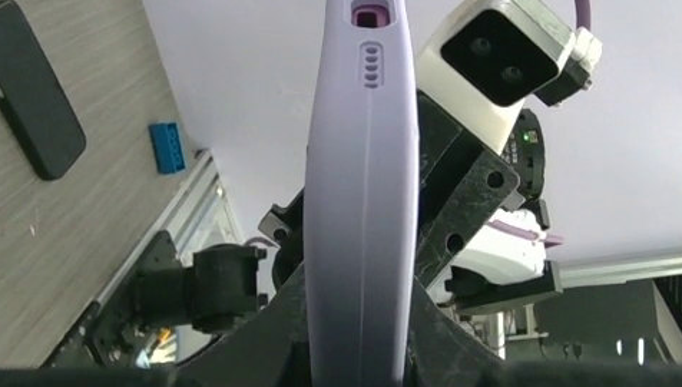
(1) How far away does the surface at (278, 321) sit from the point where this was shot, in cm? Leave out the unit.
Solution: 9.6
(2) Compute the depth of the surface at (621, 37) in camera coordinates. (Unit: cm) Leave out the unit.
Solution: 79.8
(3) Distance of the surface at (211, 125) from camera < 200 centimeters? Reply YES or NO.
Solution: YES
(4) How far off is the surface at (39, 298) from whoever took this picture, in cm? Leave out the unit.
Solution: 53.7
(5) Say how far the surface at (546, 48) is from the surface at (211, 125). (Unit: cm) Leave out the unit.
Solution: 72.6
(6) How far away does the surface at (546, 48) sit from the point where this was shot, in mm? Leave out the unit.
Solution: 247
